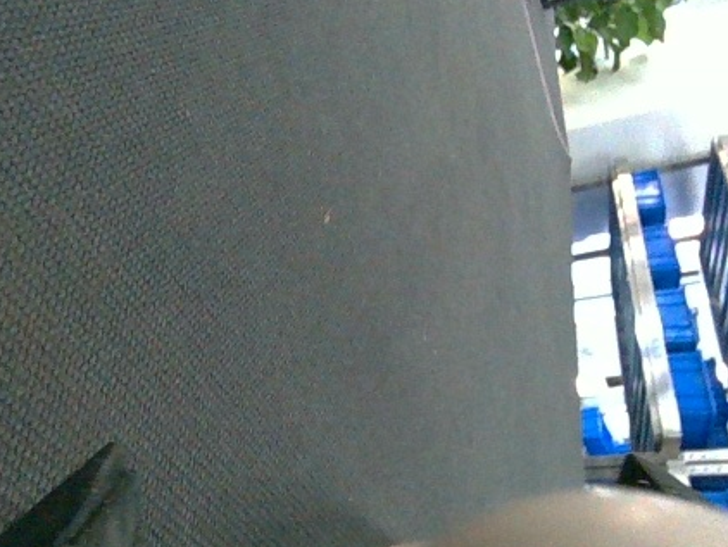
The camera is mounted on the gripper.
Along the viewing direction, how far away is the spot at pixel [221, 128]?
Options: 26.8 cm | 18.9 cm
Answer: 18.9 cm
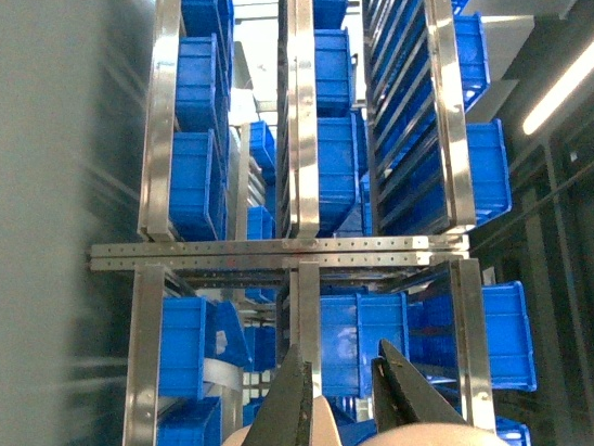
Along the viewing direction, how far away is the spot at pixel [189, 107]?
Options: 173.1 cm | 292.5 cm
Answer: 173.1 cm
